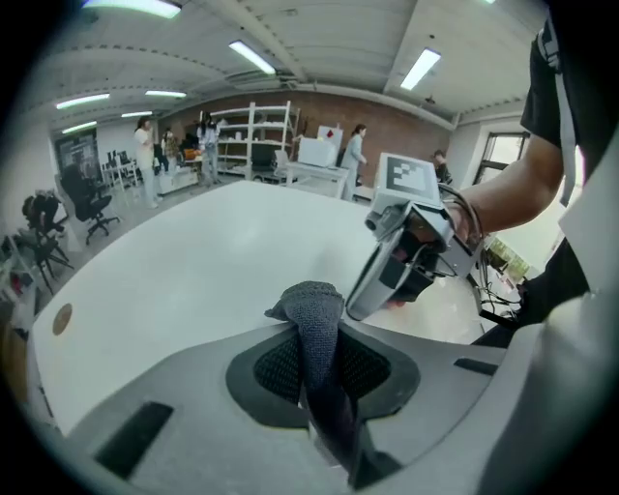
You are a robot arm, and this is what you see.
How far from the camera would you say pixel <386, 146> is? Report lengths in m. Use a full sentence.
The camera's distance to pixel <386, 146> comes out to 3.28 m.
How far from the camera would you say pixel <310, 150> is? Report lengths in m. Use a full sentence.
The camera's distance to pixel <310, 150> comes out to 1.47 m.
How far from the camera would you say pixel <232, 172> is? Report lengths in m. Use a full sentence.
The camera's distance to pixel <232, 172> comes out to 4.01 m.
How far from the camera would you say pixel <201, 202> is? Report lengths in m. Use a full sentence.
The camera's distance to pixel <201, 202> comes out to 0.37 m.
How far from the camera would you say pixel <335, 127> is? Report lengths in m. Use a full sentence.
The camera's distance to pixel <335, 127> comes out to 3.33 m.
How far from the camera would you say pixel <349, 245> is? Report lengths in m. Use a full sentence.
The camera's distance to pixel <349, 245> comes out to 0.34 m.
